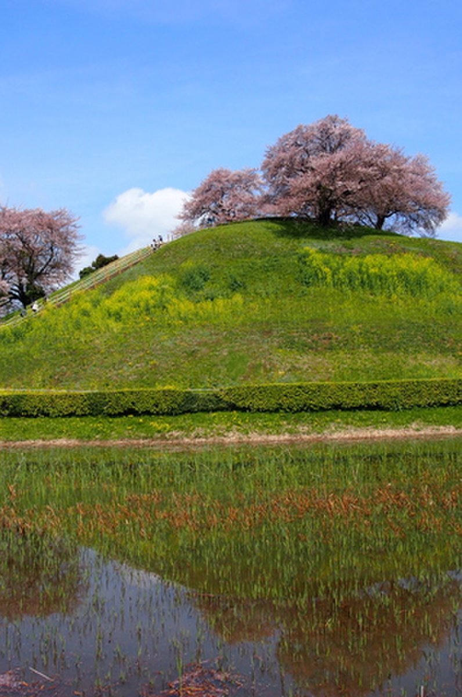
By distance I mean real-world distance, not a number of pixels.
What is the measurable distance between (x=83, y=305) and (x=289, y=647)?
40.2 m

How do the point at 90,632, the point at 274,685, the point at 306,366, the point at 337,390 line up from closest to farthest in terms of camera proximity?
the point at 274,685, the point at 90,632, the point at 337,390, the point at 306,366

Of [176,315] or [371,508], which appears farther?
[176,315]

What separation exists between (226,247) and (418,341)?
69.2 ft

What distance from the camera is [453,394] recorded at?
27.2 metres

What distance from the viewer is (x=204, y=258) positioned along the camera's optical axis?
49.7 metres

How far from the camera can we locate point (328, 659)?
693cm

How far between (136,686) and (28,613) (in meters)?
2.67

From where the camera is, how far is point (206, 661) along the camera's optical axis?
7027 millimetres

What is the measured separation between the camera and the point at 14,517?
12914 millimetres

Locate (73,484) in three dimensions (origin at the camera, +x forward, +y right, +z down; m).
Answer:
(16.78, -4.27, 3.67)

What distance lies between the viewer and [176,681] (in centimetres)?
659

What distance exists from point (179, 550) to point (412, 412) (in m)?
18.4

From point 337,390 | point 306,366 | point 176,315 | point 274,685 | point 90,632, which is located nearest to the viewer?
point 274,685

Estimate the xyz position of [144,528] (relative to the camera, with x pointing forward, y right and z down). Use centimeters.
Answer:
(1193, -166, 347)

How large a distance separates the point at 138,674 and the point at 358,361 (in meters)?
27.2

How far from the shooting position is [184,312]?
41594 millimetres

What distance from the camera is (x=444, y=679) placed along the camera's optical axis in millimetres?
6504

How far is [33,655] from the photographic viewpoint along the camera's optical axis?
7309 mm

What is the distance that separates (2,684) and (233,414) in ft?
67.8

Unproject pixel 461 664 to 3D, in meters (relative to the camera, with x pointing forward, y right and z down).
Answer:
(6.75, 2.51, 3.44)

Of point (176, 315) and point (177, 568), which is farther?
point (176, 315)

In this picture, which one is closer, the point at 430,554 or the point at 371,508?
the point at 430,554
